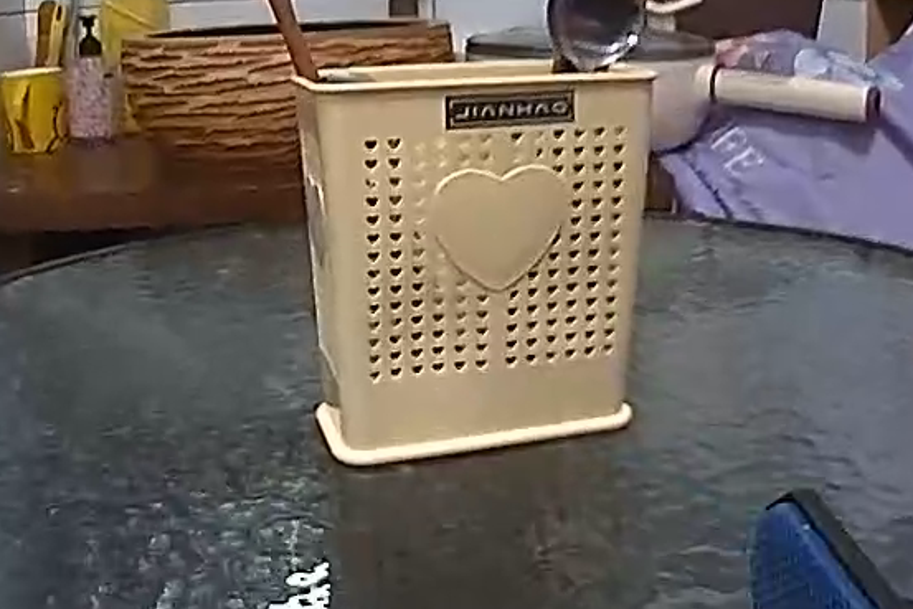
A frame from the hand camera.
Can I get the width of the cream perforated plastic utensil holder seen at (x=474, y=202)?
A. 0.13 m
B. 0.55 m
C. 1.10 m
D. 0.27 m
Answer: A. 0.13 m
